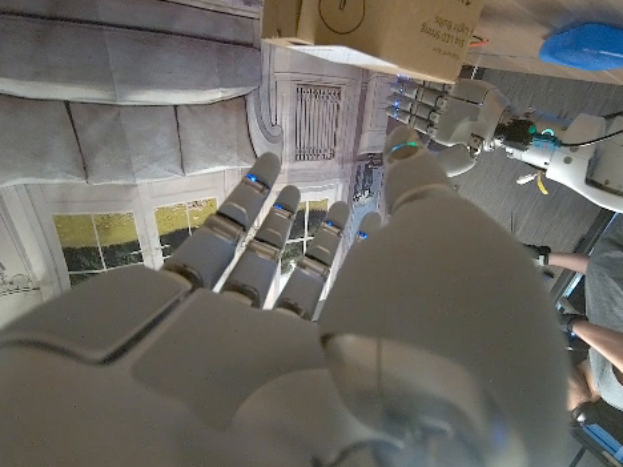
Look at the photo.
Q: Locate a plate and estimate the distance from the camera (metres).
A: The camera can't see the plate from here.
Q: Identify whichever of point column 622, row 282 and point column 183, row 155 lies farther from the camera. Reply in plain English.
A: Comparing point column 183, row 155 and point column 622, row 282, the more distant object is point column 622, row 282.
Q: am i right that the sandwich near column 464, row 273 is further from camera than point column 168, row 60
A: No sandwich in view, so I can't say.
Q: How far is the box near column 376, row 25 from me, looking through this camera? Reply in plain English.
A: In camera coordinates, the box near column 376, row 25 has a depth of 0.216 meters.
